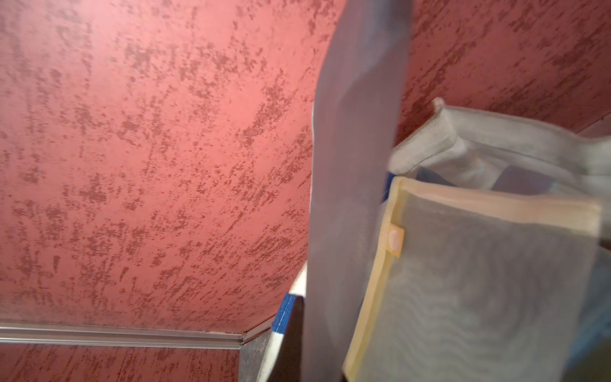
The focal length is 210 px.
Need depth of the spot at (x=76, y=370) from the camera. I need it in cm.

Measured from the camera, the spot at (x=76, y=370) is 52.1 cm away.

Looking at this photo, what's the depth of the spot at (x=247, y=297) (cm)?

The camera sees the spot at (x=247, y=297) at a depth of 52.5 cm.

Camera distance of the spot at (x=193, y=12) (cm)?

The z-distance from the camera to the spot at (x=193, y=12) is 14.7 cm.

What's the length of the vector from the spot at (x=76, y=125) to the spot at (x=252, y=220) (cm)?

From the spot at (x=76, y=125) to the spot at (x=252, y=220) it is 20.2 cm.

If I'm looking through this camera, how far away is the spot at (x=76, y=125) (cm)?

The estimated depth of the spot at (x=76, y=125) from the camera is 18.9 cm.

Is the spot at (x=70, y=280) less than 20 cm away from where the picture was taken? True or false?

False.

